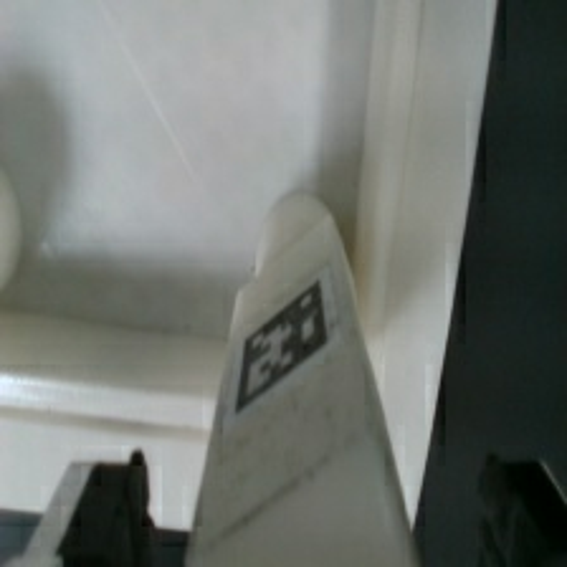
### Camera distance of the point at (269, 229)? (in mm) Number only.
139

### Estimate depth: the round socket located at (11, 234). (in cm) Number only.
13.6

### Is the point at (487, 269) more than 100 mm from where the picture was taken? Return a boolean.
True

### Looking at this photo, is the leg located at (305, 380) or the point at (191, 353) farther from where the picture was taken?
point at (191, 353)

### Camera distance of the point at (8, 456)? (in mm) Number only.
134

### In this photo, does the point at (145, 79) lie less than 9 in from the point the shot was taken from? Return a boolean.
True

